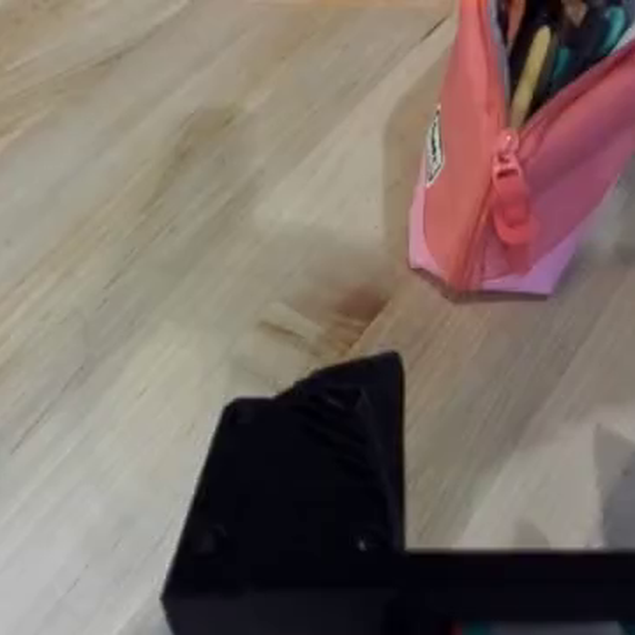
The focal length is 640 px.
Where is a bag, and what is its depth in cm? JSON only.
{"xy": [514, 184], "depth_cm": 25.9}
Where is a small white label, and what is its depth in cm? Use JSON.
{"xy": [434, 150], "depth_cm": 31.9}
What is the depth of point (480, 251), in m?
0.290
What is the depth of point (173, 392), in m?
0.302
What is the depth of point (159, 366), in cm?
30.7
